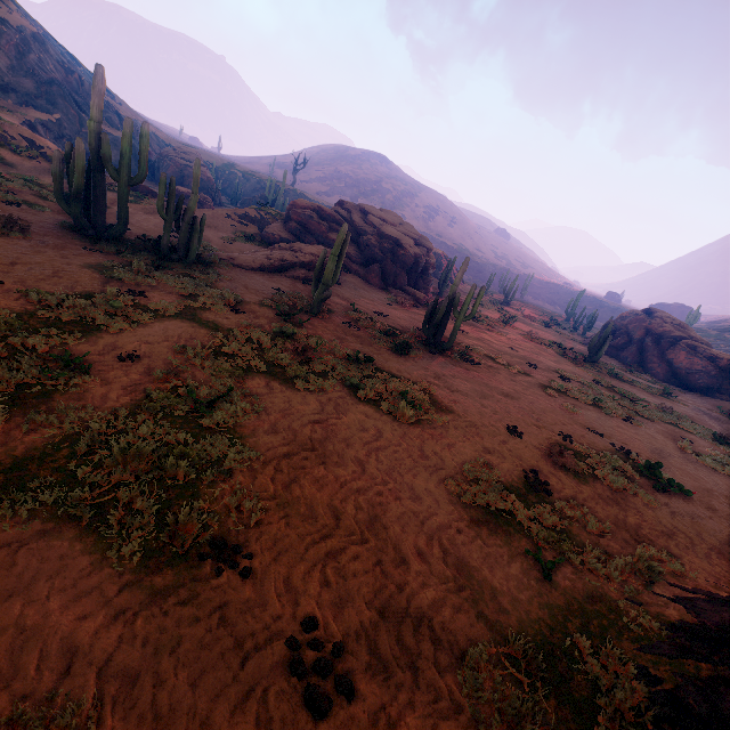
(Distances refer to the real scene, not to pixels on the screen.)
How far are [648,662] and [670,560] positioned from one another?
3.16m

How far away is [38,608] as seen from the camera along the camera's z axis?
10.6 ft

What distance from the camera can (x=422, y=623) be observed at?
426 centimetres

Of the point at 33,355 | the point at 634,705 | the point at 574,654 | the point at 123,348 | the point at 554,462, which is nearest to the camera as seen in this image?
the point at 634,705

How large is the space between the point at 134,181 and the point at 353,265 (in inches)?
524

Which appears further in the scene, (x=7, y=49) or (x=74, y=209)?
(x=7, y=49)

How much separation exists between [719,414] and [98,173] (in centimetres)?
3502

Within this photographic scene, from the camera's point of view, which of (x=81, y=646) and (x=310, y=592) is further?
(x=310, y=592)

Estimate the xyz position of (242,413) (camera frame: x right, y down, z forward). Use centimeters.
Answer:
(-228, 90, 677)

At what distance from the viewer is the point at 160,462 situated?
5141 mm

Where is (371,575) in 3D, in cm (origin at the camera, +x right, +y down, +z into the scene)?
(8, 266, 461)

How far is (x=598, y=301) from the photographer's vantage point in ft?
226

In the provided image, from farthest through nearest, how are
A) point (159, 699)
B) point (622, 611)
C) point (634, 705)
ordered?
point (622, 611)
point (634, 705)
point (159, 699)

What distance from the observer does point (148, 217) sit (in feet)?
67.3

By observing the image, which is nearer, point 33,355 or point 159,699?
point 159,699

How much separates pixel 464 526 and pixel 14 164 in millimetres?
28305

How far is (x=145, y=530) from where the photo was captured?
4156 mm

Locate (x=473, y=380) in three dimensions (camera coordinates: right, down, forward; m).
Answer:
(3.99, 0.56, 13.37)

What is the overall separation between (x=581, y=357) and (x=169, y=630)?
86.7ft

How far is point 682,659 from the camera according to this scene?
4477 millimetres

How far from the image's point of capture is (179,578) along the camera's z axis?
3832 millimetres

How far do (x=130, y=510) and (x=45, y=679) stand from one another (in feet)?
5.57

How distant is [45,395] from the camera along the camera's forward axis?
18.5 ft
